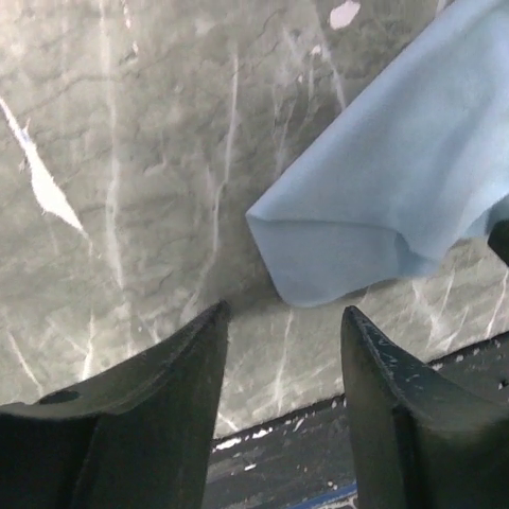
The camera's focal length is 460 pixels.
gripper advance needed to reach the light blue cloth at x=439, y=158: 3 cm.
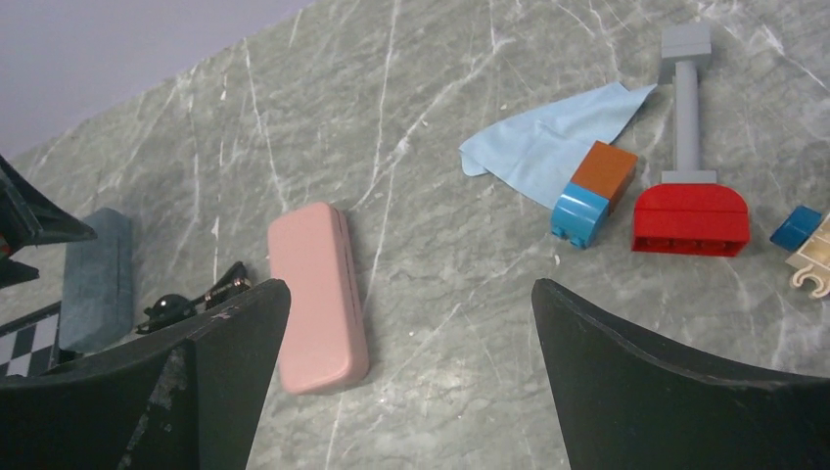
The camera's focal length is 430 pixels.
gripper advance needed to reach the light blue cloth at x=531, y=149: 20 cm.
